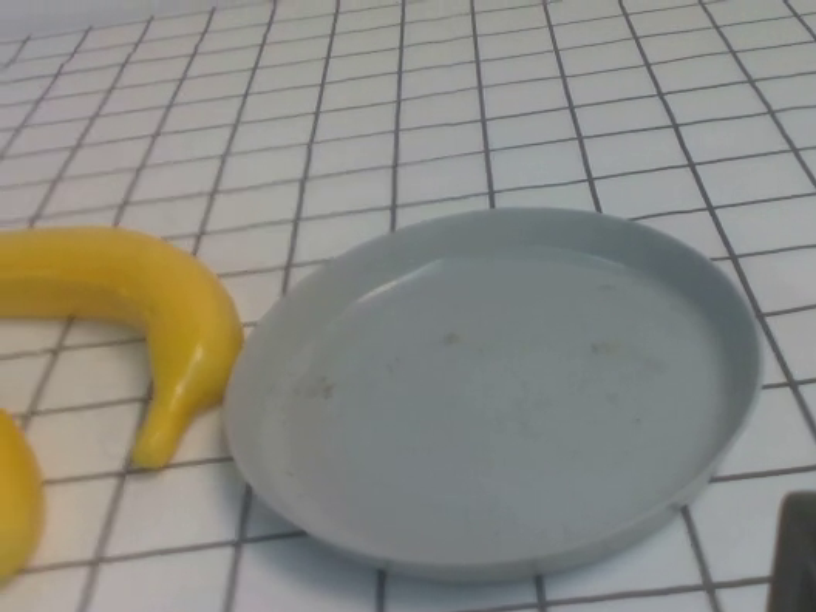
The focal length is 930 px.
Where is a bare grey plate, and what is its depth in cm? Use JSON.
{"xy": [499, 393], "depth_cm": 34.1}
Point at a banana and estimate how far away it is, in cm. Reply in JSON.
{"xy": [112, 274], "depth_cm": 38.3}
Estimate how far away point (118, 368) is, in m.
0.389
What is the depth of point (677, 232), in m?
0.406
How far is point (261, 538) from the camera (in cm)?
31.1
